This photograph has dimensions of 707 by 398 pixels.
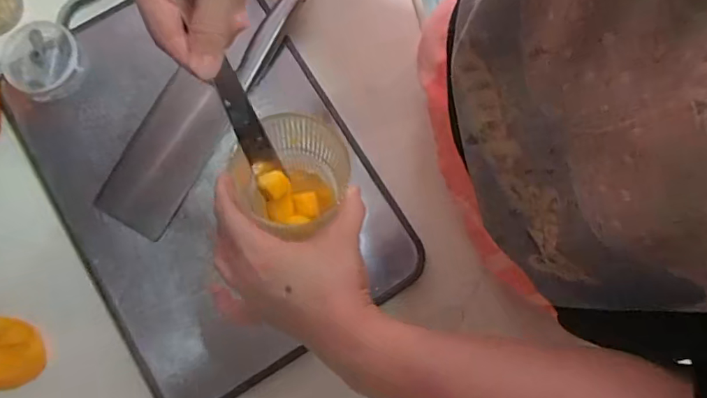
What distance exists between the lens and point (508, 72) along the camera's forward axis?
31.5cm

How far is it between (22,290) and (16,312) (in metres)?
0.022

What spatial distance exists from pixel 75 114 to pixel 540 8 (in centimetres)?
48.2

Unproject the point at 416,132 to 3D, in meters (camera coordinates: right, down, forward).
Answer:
(0.068, -0.072, 0.534)

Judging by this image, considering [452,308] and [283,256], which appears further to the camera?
[452,308]

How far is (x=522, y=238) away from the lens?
1.162 ft

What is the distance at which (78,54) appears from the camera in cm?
55.3

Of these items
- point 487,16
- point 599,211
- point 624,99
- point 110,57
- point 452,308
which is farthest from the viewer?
point 110,57

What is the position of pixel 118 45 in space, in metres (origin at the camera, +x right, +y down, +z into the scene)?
(-0.262, -0.171, 0.554)

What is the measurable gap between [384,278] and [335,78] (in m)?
0.221

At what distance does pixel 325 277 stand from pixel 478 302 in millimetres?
235

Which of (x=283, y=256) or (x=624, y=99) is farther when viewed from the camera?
(x=283, y=256)

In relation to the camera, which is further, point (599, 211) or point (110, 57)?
point (110, 57)

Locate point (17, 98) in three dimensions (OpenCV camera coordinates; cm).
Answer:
(-36.1, -10.8, 53.4)

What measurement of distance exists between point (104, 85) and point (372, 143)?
0.302 m

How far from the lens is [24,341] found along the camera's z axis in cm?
50.8

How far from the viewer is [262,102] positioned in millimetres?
537

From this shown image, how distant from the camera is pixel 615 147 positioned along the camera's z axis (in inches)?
9.54

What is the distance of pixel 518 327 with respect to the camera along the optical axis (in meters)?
0.493

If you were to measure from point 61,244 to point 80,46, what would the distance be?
220 millimetres

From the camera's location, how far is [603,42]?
0.796 ft

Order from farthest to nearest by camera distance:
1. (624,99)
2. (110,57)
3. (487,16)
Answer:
(110,57)
(487,16)
(624,99)

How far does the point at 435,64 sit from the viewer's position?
17.59 inches
